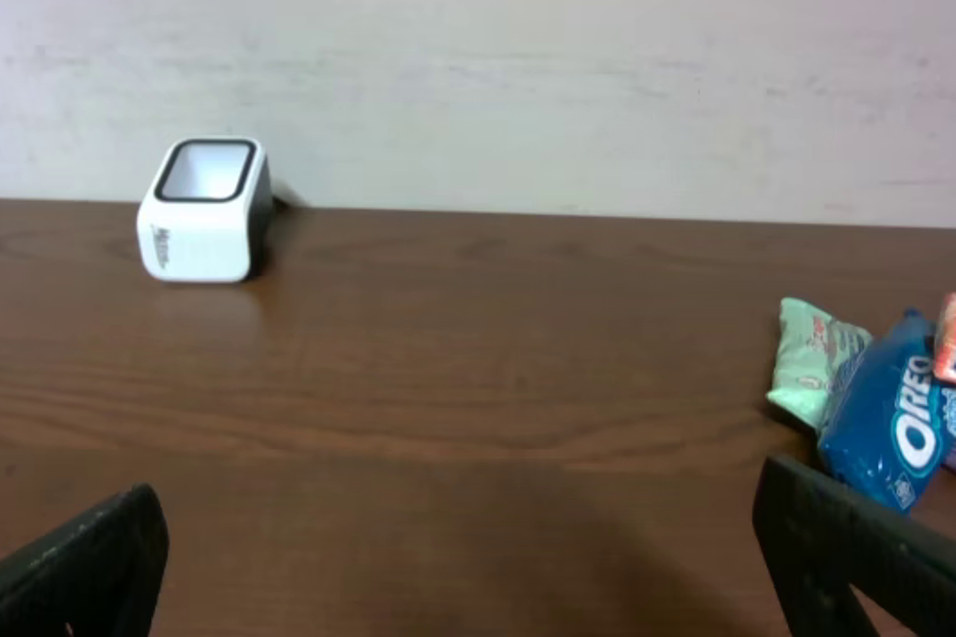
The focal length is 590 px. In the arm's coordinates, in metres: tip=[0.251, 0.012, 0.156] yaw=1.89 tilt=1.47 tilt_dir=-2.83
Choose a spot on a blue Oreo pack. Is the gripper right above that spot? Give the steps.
Blue Oreo pack: pixel (895, 412)
Going straight down, the gripper lands: below the image
Gap right in the image ≈ 0.233 m
Gap up in the image ≈ 0.167 m
Image right, in the arm's axes = (cos(yaw), sin(yaw)) = (cos(1.89), sin(1.89)) = (-0.314, 0.949)
Image up, in the arm's axes = (-sin(yaw), cos(yaw)) = (-0.949, -0.314)
Move = gap right × image right + gap up × image up = 0.233 × (-0.314, 0.949) + 0.167 × (-0.949, -0.314) = (-0.232, 0.169) m
Goal = tip + move = (0.251, 0.012) + (-0.232, 0.169) = (0.019, 0.181) m
Distance to move = √((-0.232)² + 0.169²) = 0.287 m
Lined up (within 0.02 m)? 0.287 ≥ 0.02, so no
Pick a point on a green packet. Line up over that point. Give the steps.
Green packet: pixel (819, 341)
Going straight down, the gripper lands: below the image
Gap right in the image ≈ 0.240 m
Gap up in the image ≈ 0.246 m
Image right, in the arm's axes = (cos(yaw), sin(yaw)) = (cos(1.89), sin(1.89)) = (-0.314, 0.949)
Image up, in the arm's axes = (-sin(yaw), cos(yaw)) = (-0.949, -0.314)
Move = gap right × image right + gap up × image up = 0.240 × (-0.314, 0.949) + 0.246 × (-0.949, -0.314) = (-0.309, 0.151) m
Goal = tip + move = (0.251, 0.012) + (-0.309, 0.151) = (-0.058, 0.163) m
Distance to move = √((-0.309)² + 0.151²) = 0.344 m
Lined up before the move (within 0.02 m)? 0.344 ≥ 0.02, so no
